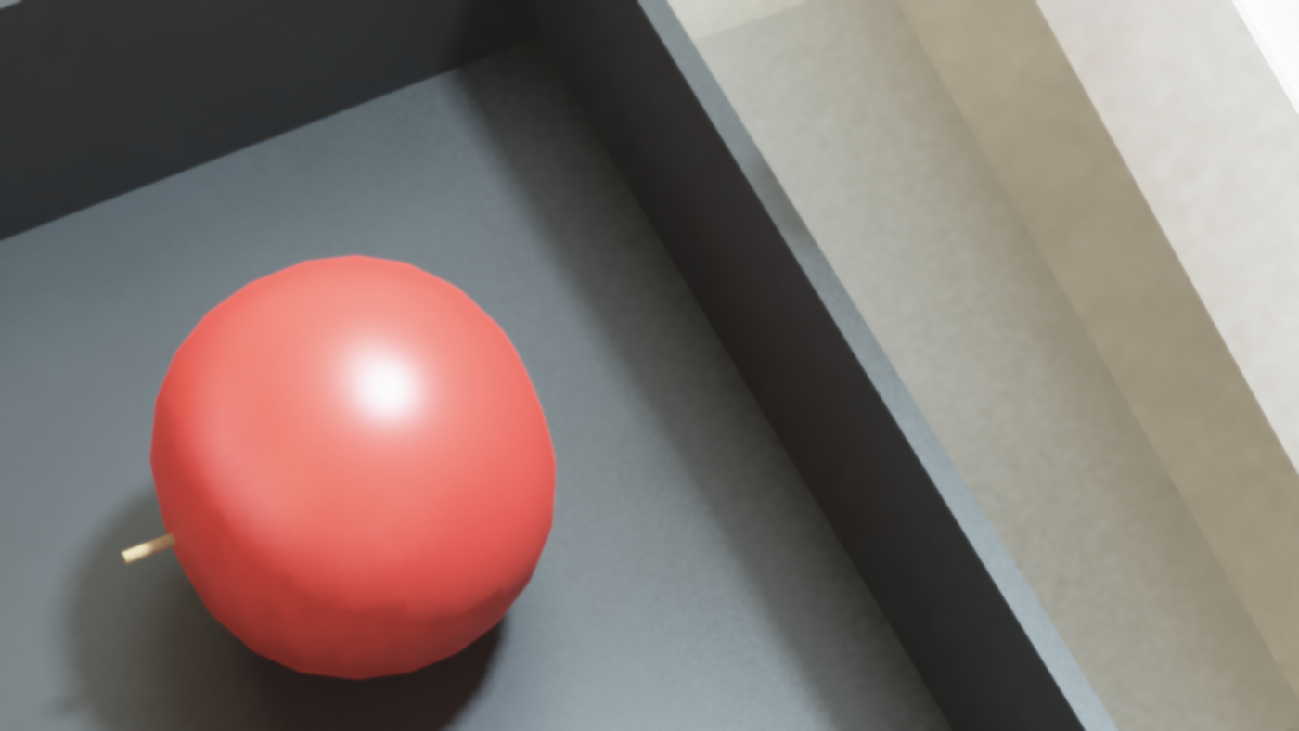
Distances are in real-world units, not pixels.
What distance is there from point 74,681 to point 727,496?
0.137 meters

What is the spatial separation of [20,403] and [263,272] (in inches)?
2.31

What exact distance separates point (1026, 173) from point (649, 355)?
9.4 centimetres

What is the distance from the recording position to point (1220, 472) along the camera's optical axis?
1.074 metres

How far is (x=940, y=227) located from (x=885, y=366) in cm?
11.6

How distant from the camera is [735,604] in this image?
1055 mm

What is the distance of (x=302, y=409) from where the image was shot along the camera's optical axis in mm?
988

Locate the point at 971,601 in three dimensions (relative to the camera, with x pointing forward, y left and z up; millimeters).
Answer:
(990, -60, -44)

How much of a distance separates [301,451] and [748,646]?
4.44 inches

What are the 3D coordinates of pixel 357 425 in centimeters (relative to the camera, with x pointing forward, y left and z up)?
(98.7, 5.5, -1.1)

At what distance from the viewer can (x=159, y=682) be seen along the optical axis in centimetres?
104.7

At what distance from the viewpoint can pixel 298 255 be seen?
110.8 centimetres

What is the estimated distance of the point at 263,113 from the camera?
1.119m

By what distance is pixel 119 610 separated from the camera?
3.469 feet

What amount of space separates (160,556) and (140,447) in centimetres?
2.7

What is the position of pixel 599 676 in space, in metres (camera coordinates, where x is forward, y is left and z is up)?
(1.045, 0.010, -0.062)

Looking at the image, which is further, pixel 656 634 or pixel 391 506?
pixel 656 634

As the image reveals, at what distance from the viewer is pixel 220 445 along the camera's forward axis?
994mm

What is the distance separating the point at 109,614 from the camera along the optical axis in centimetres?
105.7

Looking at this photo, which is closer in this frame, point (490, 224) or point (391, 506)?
point (391, 506)
